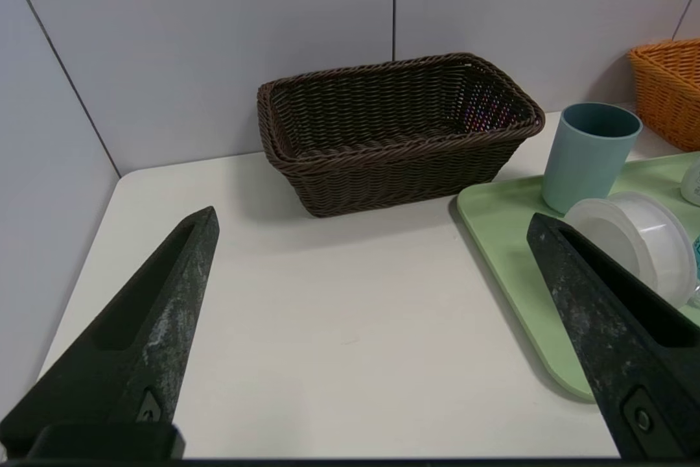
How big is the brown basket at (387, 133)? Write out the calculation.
Physical size ≈ 29.3 cm
Edge pixels: (266, 153), (540, 109)
Apparent size = √((540 − 266)² + (153 − 109)²) = 278 px
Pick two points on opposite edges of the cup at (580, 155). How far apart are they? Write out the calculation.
Physical size ≈ 7.0 cm
Edge pixels: (553, 141), (618, 174)
Apparent size = √((618 − 553)² + (174 − 141)²) = 73 px
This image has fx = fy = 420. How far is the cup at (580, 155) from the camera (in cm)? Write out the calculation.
Depth = focal length × physical size ÷ apparent size = 420 × 7.0 ÷ 73 = 40.3 cm
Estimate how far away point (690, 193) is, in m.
0.453
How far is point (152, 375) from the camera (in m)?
0.077
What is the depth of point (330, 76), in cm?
52.9
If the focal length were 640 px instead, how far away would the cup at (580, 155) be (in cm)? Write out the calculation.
Depth = focal length × physical size ÷ apparent size = 640 × 7.0 ÷ 73 = 61.4 cm
